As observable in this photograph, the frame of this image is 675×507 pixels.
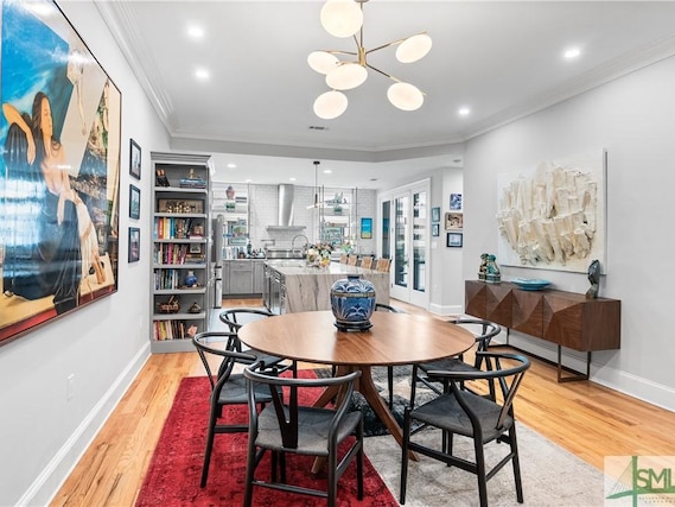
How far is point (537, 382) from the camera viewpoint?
12.1ft

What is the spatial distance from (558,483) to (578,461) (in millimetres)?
325

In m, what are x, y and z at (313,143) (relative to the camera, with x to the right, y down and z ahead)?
(-0.36, -1.67, 6.36)

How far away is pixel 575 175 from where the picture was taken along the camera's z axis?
3.90 m

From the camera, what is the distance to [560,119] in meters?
4.17

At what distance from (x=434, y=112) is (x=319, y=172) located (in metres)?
3.29

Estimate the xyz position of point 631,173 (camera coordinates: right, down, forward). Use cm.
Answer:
(244, -66, 342)

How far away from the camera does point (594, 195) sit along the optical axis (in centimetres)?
371

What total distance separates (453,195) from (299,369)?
4.61m

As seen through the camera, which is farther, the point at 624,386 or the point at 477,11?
the point at 624,386

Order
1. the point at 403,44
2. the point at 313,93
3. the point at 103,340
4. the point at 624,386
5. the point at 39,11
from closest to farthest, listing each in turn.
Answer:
the point at 39,11 → the point at 403,44 → the point at 103,340 → the point at 624,386 → the point at 313,93

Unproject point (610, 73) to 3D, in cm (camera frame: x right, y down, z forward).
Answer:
(238, -157, 361)

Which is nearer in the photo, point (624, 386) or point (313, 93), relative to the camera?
point (624, 386)

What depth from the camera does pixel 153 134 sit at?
15.3 feet

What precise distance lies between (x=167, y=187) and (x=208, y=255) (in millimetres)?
881

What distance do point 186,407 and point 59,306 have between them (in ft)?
4.58

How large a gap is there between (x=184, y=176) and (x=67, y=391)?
3194 millimetres

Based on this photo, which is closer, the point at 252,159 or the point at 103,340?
the point at 103,340

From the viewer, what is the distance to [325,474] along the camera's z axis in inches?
84.7

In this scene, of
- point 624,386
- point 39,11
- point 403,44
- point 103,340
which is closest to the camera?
point 39,11

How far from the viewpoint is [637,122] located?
3395mm

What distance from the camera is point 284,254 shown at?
9.83 metres

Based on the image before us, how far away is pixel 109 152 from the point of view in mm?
2791
